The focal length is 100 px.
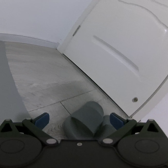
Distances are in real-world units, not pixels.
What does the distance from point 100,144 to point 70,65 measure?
0.785 metres

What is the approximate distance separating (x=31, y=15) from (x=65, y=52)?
48.1cm

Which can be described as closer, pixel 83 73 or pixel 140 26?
pixel 140 26

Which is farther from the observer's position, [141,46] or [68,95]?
[141,46]

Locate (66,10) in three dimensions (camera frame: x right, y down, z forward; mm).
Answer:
(-153, -663, 688)

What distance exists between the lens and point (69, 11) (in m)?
0.709

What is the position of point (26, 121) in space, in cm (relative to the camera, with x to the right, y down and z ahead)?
(-5.8, 3.7, 8.0)

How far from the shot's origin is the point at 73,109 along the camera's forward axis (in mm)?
413

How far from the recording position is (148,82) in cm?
55.5

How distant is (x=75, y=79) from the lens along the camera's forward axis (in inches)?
25.47

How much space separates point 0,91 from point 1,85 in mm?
30

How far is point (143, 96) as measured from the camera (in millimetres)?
579

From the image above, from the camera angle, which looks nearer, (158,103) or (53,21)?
(158,103)

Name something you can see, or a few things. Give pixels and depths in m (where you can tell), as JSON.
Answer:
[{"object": "slide", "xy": [87, 120]}, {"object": "white door", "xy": [117, 51], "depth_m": 0.650}]

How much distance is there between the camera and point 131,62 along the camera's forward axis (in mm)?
605

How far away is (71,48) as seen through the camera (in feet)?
2.805

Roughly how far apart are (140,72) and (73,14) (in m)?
0.771

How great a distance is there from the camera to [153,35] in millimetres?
489
